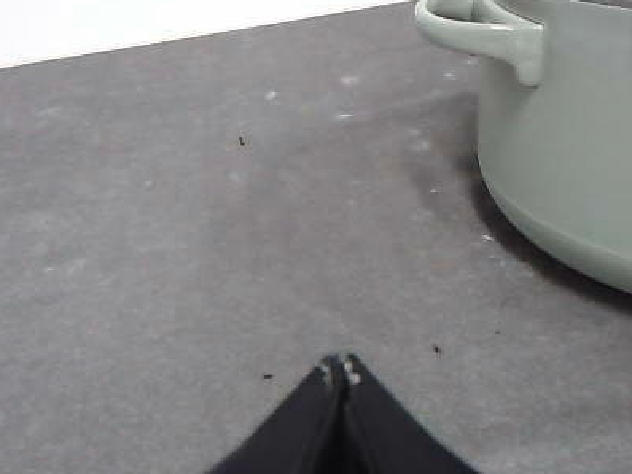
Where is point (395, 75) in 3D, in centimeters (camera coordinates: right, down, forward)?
(6.5, -13.3, 59.1)

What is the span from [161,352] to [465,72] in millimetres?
357

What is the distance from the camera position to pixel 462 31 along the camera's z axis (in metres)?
0.284

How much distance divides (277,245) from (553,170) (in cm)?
15.9

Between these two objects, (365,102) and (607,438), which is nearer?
(607,438)

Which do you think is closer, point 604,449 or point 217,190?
point 604,449

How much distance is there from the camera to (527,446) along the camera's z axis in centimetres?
26.0

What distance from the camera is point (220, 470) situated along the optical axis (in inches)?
3.55

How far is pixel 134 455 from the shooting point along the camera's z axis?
0.284m

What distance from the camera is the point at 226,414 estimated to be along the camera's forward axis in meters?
0.295

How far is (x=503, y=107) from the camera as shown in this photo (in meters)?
0.318

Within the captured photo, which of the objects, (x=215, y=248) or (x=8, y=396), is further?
(x=215, y=248)

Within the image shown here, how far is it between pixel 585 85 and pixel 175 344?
20.9cm

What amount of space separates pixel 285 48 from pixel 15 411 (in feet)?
1.508

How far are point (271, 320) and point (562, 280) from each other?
139mm

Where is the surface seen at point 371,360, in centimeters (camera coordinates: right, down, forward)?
(2.4, 5.3, 31.1)

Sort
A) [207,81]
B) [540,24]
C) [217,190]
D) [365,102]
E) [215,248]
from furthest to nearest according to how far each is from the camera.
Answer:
1. [207,81]
2. [365,102]
3. [217,190]
4. [215,248]
5. [540,24]

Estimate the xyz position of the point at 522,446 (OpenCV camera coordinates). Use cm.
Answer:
(7.5, 7.6, 26.1)

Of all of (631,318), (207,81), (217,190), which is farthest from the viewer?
(207,81)

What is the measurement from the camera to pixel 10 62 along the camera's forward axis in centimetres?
74.8

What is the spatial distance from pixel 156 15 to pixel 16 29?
137mm

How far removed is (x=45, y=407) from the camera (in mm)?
313

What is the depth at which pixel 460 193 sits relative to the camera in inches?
16.44
